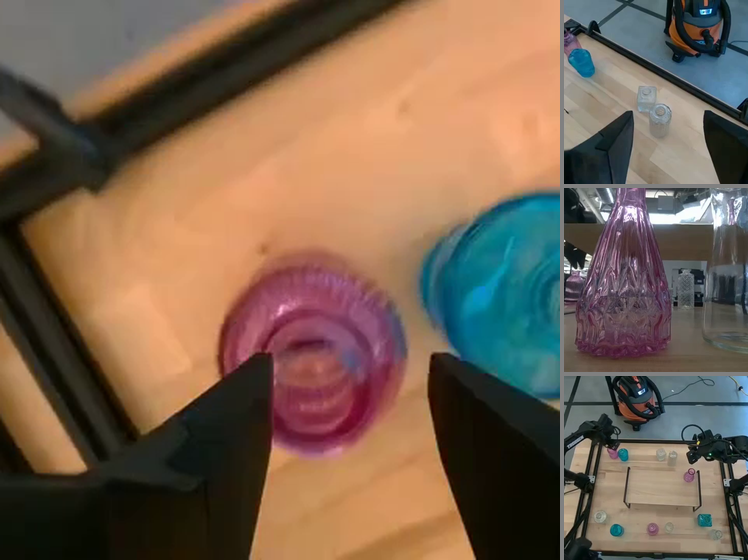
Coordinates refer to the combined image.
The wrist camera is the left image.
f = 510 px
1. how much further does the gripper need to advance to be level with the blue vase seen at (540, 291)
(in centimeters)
4.5 centimeters
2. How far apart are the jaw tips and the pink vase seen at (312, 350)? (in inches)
1.1 inches
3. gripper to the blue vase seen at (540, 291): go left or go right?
right
